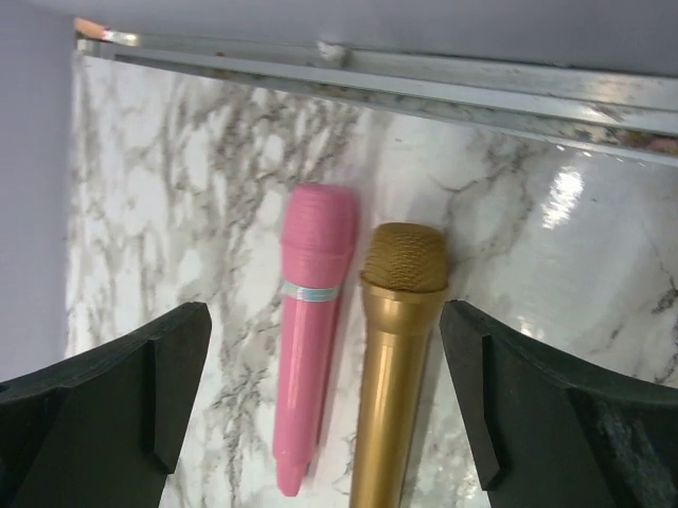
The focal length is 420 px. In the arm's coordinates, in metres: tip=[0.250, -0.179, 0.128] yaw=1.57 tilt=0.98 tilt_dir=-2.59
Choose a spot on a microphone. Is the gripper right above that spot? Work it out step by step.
Microphone: pixel (404, 275)
Going straight down, the gripper lands at: (430, 283)
Offset right in the image ≈ -0.010 m
Offset up in the image ≈ 0.004 m
Image right, in the arm's axes = (cos(yaw), sin(yaw)) = (cos(1.57), sin(1.57)) = (0.001, 1.000)
Image up, in the arm's axes = (-sin(yaw), cos(yaw)) = (-1.000, 0.001)
Move = offset right × image right + offset up × image up = -0.010 × (0.001, 1.000) + 0.004 × (-1.000, 0.001) = (-0.004, -0.010) m
Goal = tip + move = (0.250, -0.179) + (-0.004, -0.010) = (0.246, -0.189) m
Length of the move = √((-0.004)² + (-0.010)²) = 0.011 m
Lined up (within 0.02 m)? 0.011 < 0.02, so yes
